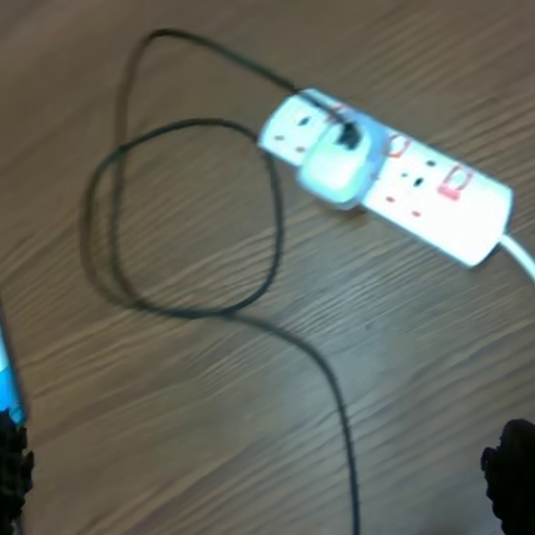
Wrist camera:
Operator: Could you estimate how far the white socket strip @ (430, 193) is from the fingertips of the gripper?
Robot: 0.313 metres
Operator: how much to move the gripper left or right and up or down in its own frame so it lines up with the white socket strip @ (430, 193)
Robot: 0.123 metres right, then 0.031 metres down
